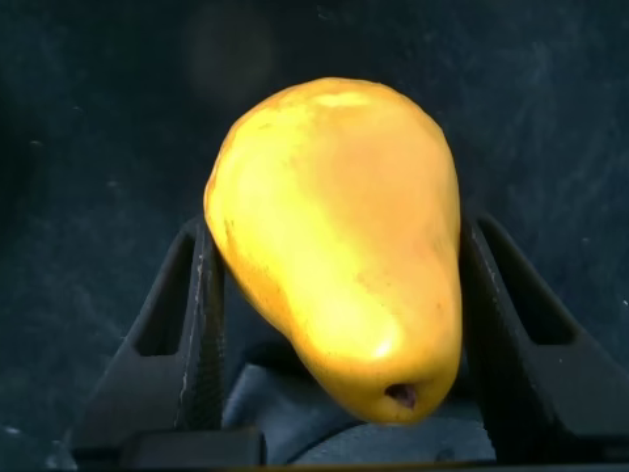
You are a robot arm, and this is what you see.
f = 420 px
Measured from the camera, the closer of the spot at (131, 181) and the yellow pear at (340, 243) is the yellow pear at (340, 243).
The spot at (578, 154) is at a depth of 19 cm.
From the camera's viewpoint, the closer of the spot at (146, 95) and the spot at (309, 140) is the spot at (309, 140).
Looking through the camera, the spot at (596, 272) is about 21 cm away.
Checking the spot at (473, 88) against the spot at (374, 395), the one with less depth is the spot at (374, 395).
